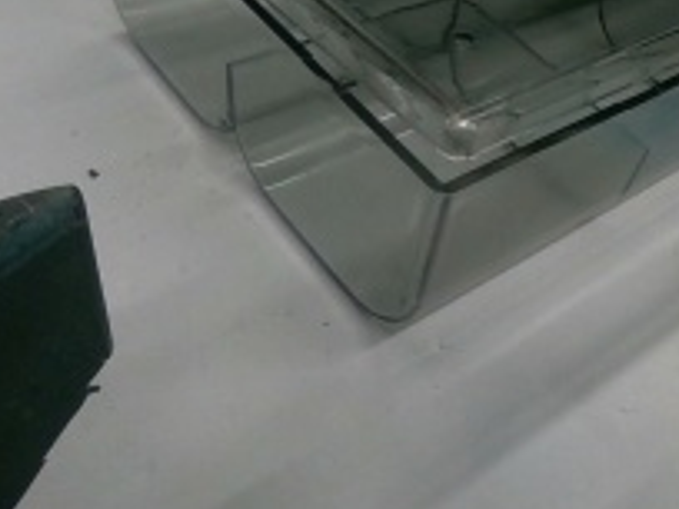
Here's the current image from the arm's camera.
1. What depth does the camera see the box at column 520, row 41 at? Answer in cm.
Somewhere near 19.6 cm.
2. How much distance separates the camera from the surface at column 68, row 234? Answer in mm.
Looks like 78 mm.
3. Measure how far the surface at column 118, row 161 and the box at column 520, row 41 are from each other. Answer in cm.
I'd say 11.0 cm.
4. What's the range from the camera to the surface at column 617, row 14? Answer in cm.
Its depth is about 21.4 cm.
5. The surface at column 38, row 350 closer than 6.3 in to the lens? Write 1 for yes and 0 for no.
1
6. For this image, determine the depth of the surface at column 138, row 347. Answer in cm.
It's roughly 13.5 cm from the lens.
